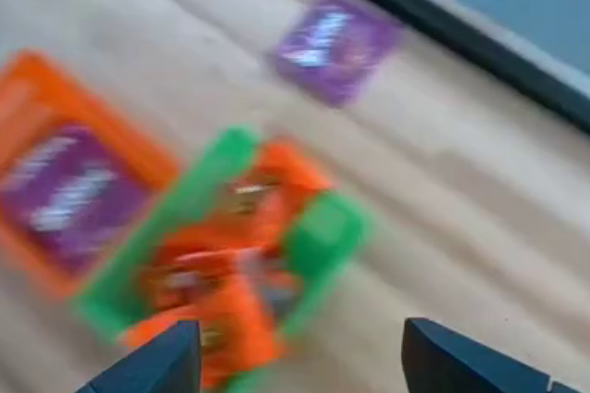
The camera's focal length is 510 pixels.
**Tell me whether the jaws would still fall short of the purple candy packet at pixel (65, 181) once pushed 10 cm along their axis.
(a) Yes
(b) No**
a

**Give the lateral move that would center the gripper on the purple candy packet at pixel (65, 181).
(a) 15 cm to the right
(b) 15 cm to the left**
b

